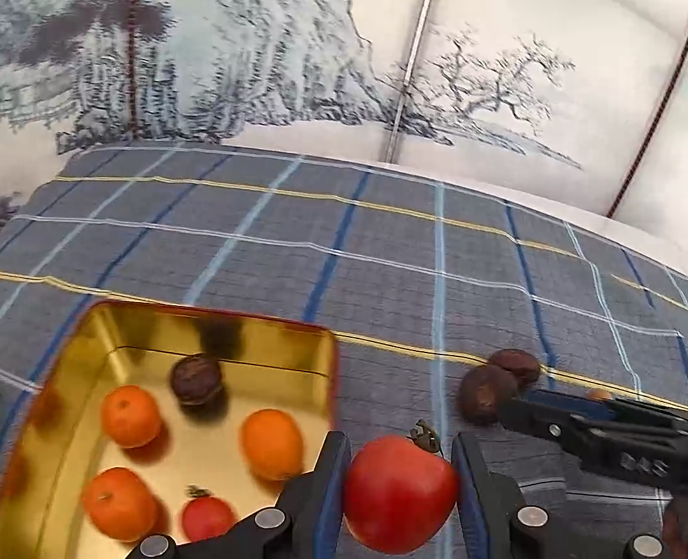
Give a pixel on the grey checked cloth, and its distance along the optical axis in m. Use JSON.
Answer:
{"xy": [405, 268], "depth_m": 0.379}

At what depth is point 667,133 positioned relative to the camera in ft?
1.87

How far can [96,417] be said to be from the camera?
217 mm

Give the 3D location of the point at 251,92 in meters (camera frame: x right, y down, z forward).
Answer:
(-0.171, -0.332, 0.627)

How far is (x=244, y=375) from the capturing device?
10.22 inches

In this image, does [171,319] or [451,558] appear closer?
[451,558]

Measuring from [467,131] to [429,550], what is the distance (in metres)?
0.67

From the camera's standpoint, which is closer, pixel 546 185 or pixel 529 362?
pixel 529 362

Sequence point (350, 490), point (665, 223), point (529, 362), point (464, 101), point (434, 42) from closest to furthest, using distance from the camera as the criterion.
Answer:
point (350, 490) → point (529, 362) → point (434, 42) → point (464, 101) → point (665, 223)

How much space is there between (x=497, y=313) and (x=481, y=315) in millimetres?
15

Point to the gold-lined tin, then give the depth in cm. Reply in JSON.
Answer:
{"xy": [303, 339], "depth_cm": 24.3}

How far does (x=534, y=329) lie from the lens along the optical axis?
32.7 centimetres

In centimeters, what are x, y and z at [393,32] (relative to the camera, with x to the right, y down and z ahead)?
(6.4, -42.3, 56.7)

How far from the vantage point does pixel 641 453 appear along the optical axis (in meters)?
0.11

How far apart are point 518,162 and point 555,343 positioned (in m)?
0.49

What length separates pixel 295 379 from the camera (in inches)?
10.26

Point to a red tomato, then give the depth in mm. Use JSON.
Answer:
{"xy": [402, 494], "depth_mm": 88}

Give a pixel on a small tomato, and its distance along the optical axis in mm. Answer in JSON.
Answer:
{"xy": [207, 516], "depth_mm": 158}

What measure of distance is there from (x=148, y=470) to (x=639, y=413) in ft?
0.98

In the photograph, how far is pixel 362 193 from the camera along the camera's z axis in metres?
0.49

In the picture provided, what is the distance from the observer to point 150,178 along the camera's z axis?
485 millimetres
